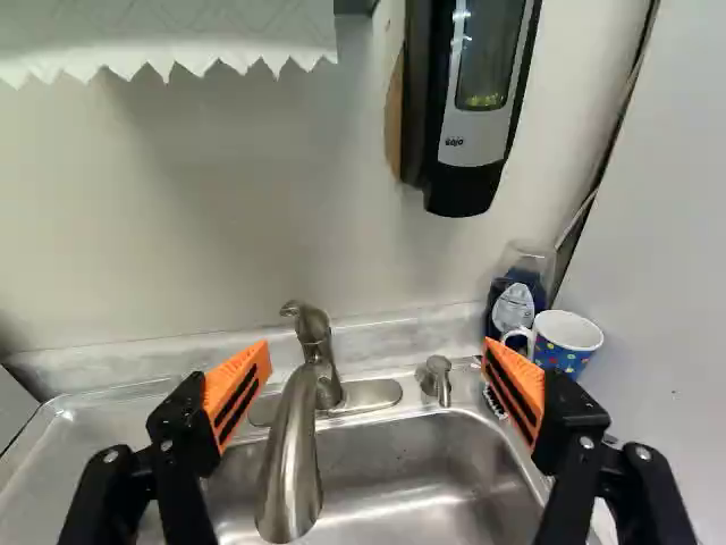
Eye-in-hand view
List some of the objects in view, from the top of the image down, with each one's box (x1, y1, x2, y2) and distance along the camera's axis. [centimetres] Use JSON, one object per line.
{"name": "black soap dispenser", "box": [402, 0, 542, 217], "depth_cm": 25.1}
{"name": "blue dish soap bottle", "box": [483, 241, 556, 351], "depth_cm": 43.1}
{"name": "metal faucet", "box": [255, 300, 344, 544], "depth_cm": 19.8}
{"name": "blue polka dot mug", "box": [501, 310, 603, 379], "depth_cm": 38.5}
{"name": "metal faucet", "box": [415, 355, 451, 408], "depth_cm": 47.8}
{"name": "stainless steel sink", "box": [206, 360, 544, 545], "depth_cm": 50.1}

